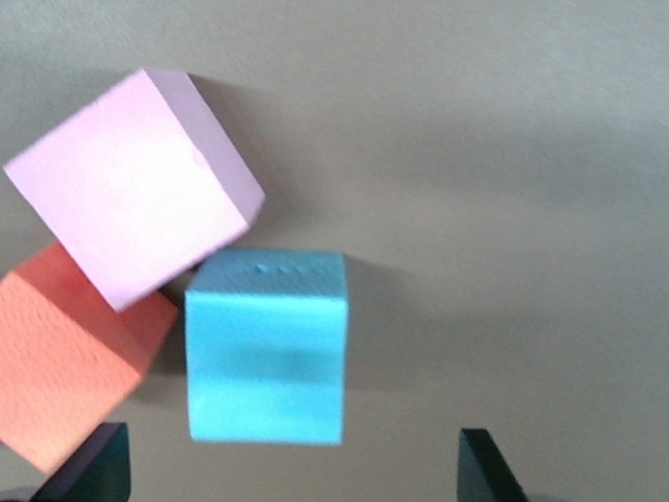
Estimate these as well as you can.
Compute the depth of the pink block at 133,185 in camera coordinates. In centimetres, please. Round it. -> approximately 19 centimetres
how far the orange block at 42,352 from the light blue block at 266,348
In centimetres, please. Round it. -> approximately 8 centimetres
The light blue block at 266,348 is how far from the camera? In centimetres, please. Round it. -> approximately 21 centimetres
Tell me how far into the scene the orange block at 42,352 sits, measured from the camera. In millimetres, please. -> approximately 205 millimetres
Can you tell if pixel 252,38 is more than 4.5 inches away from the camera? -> yes
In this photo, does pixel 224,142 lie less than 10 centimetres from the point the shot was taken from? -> no
